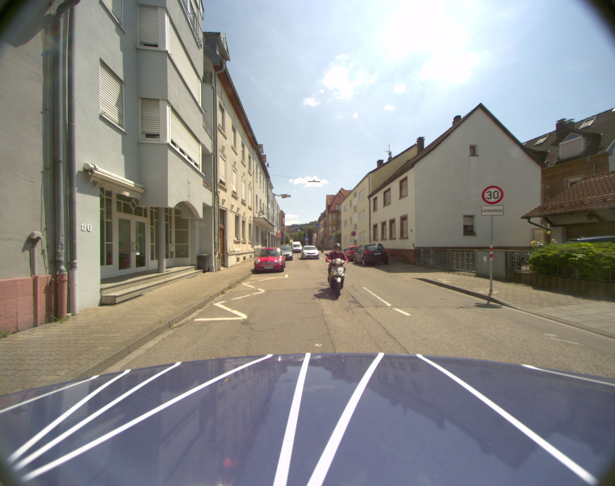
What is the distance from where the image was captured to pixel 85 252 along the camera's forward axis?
472cm

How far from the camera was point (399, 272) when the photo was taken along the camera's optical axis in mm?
12649

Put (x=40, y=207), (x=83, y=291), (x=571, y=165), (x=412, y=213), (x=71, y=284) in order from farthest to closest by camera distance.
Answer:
(x=571, y=165)
(x=412, y=213)
(x=83, y=291)
(x=71, y=284)
(x=40, y=207)

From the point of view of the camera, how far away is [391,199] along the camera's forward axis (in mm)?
18641

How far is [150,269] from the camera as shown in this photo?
347 inches

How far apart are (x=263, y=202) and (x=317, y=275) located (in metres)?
18.7

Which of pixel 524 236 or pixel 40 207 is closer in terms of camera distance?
pixel 40 207

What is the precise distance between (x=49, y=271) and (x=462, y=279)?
12.4 m

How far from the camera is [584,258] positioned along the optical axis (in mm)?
5906

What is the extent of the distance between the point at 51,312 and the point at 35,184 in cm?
233

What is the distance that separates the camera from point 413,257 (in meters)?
14.9

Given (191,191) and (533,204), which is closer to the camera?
(191,191)

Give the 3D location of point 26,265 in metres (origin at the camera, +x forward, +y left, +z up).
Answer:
(3.71, 4.85, -0.34)

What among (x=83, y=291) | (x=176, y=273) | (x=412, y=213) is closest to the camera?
(x=83, y=291)

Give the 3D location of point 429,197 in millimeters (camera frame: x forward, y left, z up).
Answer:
(14956, -8345, 3334)

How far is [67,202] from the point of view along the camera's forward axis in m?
4.23

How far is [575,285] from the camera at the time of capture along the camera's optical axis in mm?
6123

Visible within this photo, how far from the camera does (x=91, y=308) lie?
4.85 meters

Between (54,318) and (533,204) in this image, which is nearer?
(54,318)

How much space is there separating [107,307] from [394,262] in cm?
1684

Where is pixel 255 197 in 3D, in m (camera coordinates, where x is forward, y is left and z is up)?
(21.99, 5.44, 4.92)

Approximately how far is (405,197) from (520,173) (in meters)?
8.33

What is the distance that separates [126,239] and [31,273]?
4.10 m
